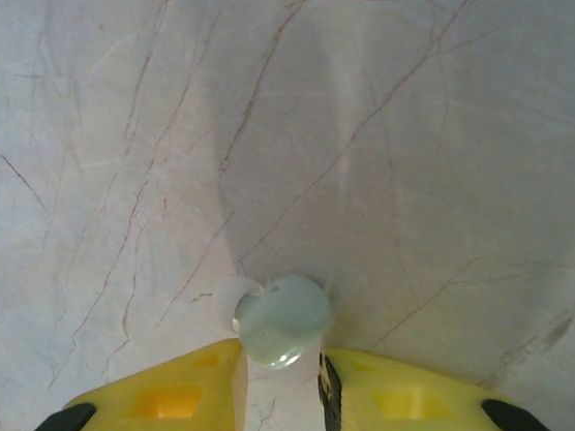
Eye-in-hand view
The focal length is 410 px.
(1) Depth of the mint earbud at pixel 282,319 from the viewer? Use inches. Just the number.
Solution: 3.3
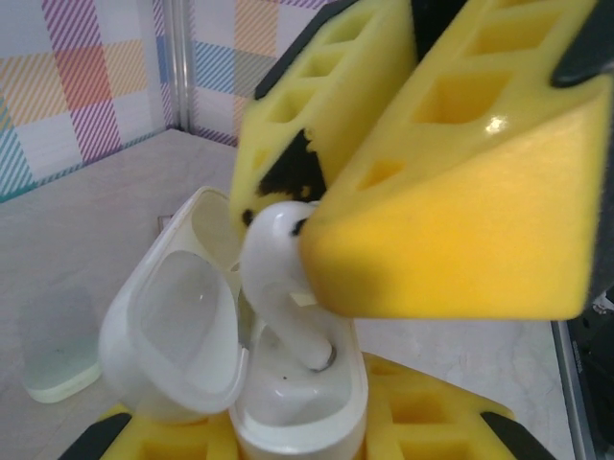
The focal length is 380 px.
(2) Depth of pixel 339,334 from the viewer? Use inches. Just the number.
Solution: 2.5
